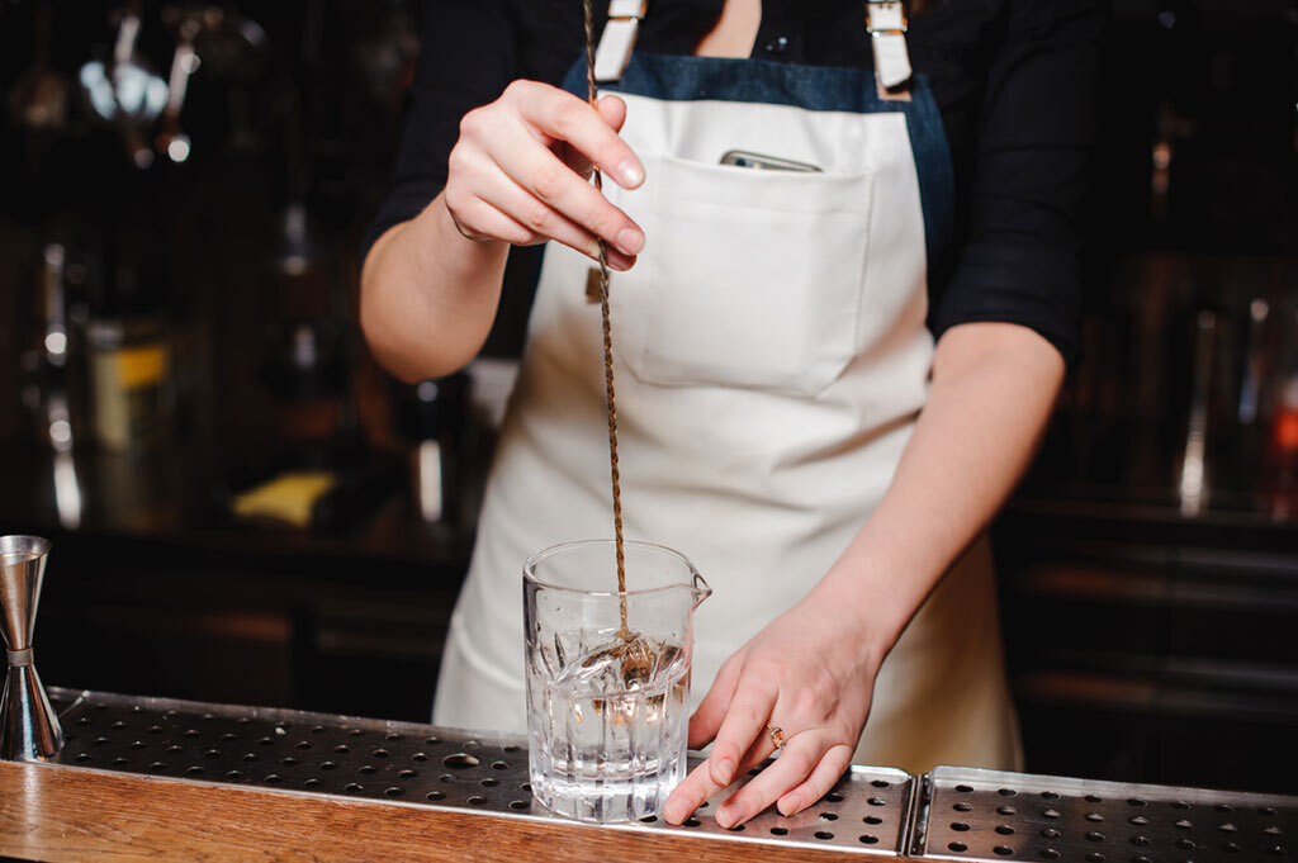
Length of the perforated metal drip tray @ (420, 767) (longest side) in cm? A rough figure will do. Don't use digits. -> Forty-four centimetres
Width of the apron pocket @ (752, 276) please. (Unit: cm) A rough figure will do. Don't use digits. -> Seventeen centimetres
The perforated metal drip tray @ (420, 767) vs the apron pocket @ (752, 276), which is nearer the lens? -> The perforated metal drip tray
